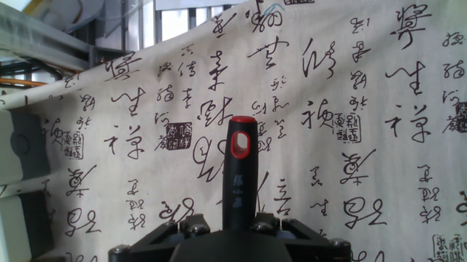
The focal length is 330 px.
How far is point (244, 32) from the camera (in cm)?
35.9
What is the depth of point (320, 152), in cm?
35.0
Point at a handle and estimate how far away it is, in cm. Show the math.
Position in the image: (241, 164)
Edges: (223, 172), (257, 173)
Apparent size = sqrt((257 - 223)^2 + (173 - 172)^2) = 34 px
Actual size: about 2.4 cm
Distance from the camera = focal length * actual size / apparent size = 330 * 2.4 / 34 = 23.3 cm
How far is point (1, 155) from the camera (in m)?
0.321
